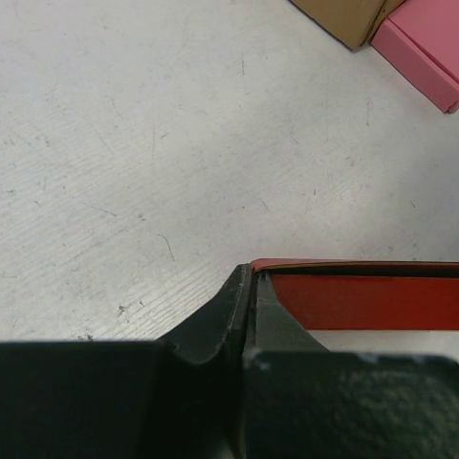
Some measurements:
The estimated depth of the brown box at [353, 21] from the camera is 27.4 cm.
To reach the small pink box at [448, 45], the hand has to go right.
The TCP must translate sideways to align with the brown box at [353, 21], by 6.7 cm to the right.
